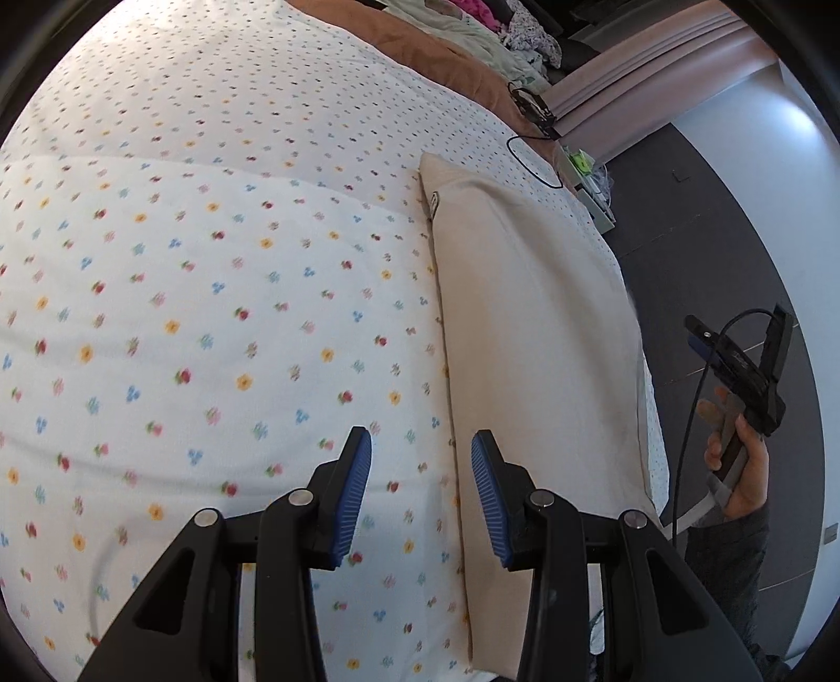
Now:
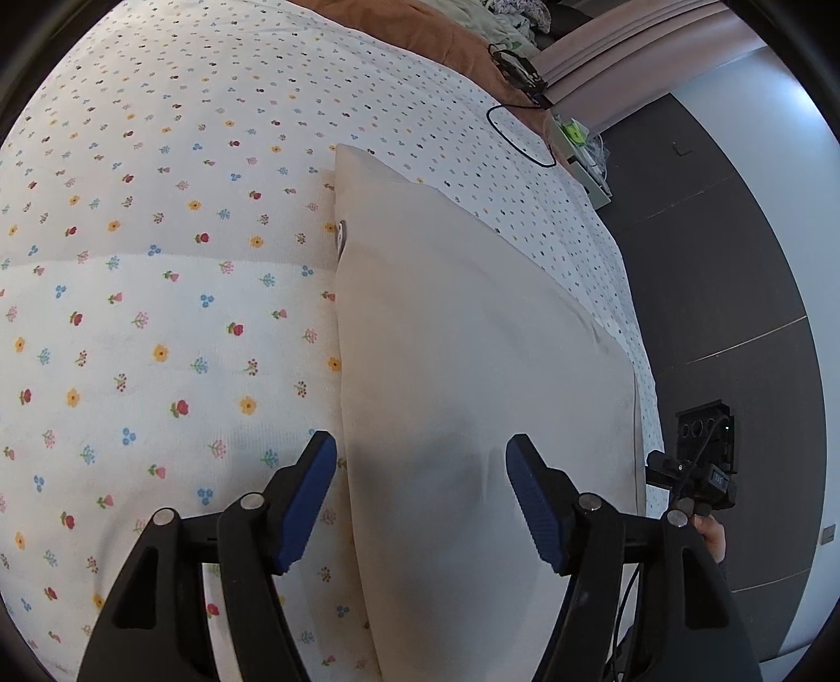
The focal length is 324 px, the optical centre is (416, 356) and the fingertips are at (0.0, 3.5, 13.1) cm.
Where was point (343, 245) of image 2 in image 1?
[437, 205]
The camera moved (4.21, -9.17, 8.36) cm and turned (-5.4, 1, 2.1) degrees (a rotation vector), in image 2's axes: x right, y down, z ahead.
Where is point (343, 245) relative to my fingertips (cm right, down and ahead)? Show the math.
In image 1: (437, 205)
Lens distortion: small
Corrected for the turn = (437, 205) rotated by (5.4, -1, -2.1) degrees = (426, 166)
Disparity in x = 426 - 343 = 83 px
Pixels from centre = 426 - 416 = 10 px
Depth = (focal length * move right - pixels from centre * move ahead) / disparity = (324 * 4.21 - 10 * 8.36) / 83 = (1364.04 - 83.6) / 83 = 1280.44 / 83 = 15.4 cm
Right of the camera ≈ -3.7 cm
Down from the camera ≈ -5.6 cm
From the fingertips = (right, down, depth) - fingertips = (-3.7, -5.6, 15.4) - (0.0, 3.5, 13.1) = (-3.7, -9.1, 2.3) cm
Is that point where the fingertips would close? no
